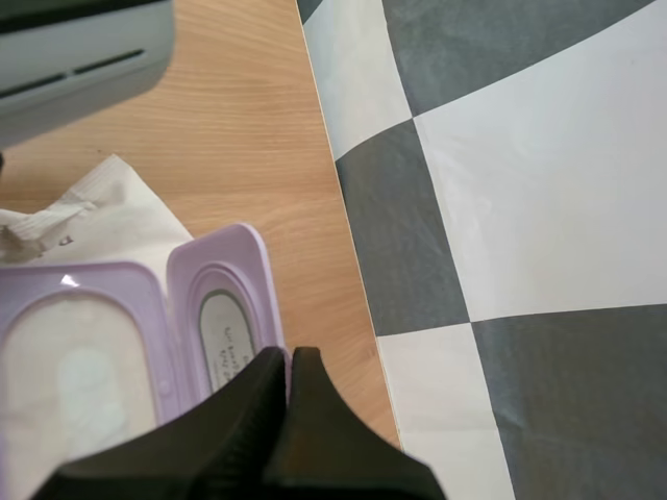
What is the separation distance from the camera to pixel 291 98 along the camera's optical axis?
32.8 centimetres

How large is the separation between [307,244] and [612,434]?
22.4 centimetres

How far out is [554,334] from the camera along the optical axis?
248 mm

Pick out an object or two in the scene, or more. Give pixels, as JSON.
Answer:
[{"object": "lid", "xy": [221, 306]}]

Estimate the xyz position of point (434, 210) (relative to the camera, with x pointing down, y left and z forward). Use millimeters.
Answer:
(-32, -73, 299)

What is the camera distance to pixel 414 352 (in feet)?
1.050

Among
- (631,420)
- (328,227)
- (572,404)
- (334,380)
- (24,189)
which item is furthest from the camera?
(328,227)

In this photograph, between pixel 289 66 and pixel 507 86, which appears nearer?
pixel 507 86

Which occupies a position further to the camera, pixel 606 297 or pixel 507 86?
pixel 507 86

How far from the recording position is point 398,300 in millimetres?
323

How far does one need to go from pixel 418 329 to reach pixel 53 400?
235 mm

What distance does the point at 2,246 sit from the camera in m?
0.175

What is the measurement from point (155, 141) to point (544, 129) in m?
0.237

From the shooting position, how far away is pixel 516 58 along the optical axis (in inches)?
9.90

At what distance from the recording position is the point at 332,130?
0.347 metres

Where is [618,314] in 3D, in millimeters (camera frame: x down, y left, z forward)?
(32, -153, 217)

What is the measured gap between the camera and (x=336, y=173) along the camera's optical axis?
0.345 m

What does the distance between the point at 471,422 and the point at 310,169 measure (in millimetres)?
230
